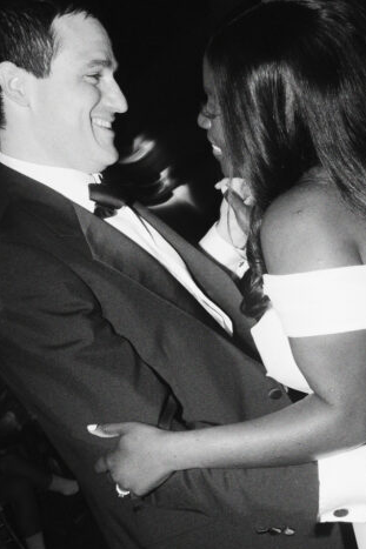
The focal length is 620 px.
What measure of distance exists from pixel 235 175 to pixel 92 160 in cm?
36

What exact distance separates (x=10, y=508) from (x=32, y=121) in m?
3.84

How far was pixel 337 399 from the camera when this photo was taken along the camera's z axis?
0.97 metres

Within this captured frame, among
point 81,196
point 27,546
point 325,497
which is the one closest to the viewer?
point 325,497

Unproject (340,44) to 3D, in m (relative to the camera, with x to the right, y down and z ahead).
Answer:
(0.28, -0.40, 1.07)

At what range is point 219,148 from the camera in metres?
1.37

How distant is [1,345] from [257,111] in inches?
24.4

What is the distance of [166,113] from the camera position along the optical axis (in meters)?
4.84

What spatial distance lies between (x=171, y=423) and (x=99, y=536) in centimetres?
399

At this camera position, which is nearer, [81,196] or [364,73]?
[364,73]

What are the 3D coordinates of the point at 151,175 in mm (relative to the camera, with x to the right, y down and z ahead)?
(-237, -772, 4955)

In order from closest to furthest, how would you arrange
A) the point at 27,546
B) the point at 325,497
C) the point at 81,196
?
the point at 325,497
the point at 81,196
the point at 27,546

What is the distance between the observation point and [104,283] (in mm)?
1171

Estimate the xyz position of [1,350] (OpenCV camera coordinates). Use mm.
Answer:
(-329, 142, 1168)

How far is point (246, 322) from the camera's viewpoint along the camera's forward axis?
1488mm

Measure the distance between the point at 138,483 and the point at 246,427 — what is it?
0.20 metres

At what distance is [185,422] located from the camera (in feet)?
3.74

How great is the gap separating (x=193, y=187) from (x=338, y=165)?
3845 millimetres

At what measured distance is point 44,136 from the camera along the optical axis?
4.64 feet

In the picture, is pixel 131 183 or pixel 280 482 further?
pixel 131 183

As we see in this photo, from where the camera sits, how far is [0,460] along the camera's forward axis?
482 cm

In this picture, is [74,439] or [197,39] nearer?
[74,439]

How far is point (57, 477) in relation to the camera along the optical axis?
5.01 meters
